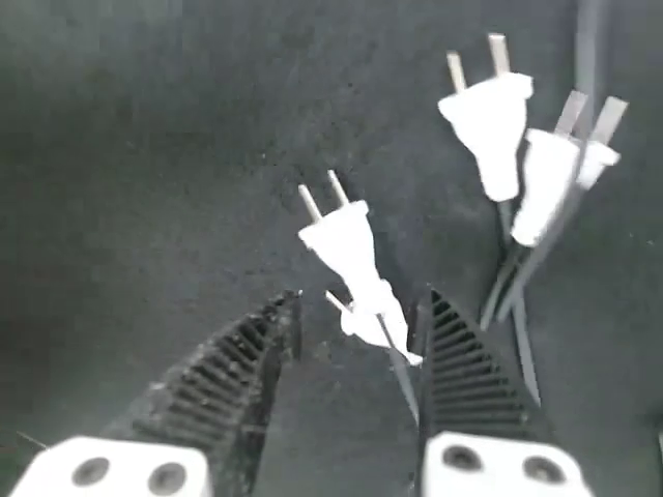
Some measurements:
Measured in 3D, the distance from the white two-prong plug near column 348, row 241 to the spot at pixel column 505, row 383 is 9.0 cm.
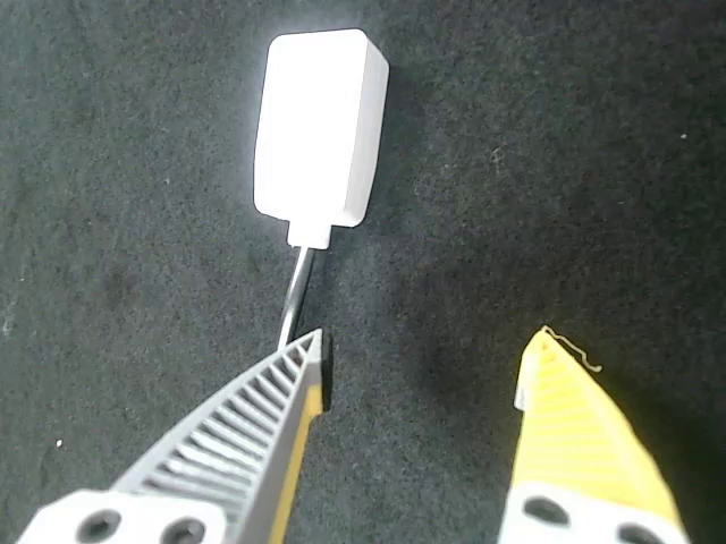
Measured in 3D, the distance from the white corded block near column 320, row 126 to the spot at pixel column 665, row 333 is 9.7 cm.
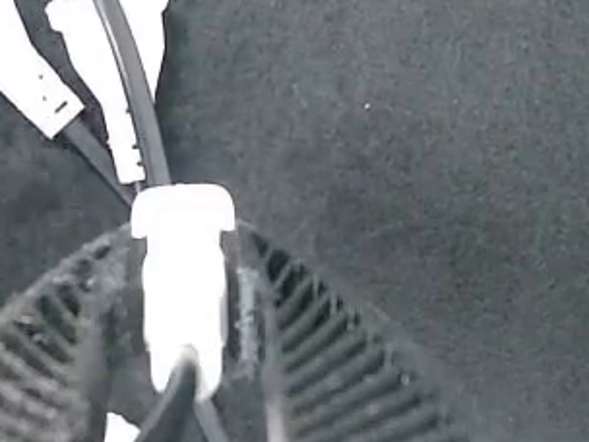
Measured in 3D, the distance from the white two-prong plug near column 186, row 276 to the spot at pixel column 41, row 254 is 7.0 cm.
